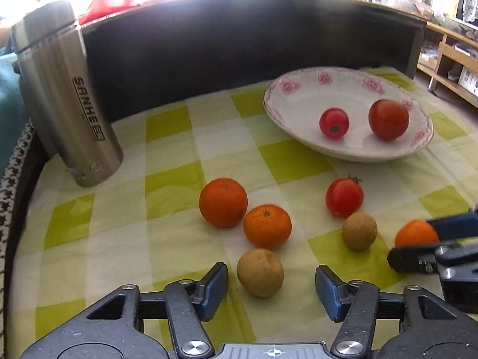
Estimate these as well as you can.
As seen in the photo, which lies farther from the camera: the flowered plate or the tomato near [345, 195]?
flowered plate
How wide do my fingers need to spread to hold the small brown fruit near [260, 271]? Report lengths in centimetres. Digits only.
2.9
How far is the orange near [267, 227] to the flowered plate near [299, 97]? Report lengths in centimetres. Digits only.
18.8
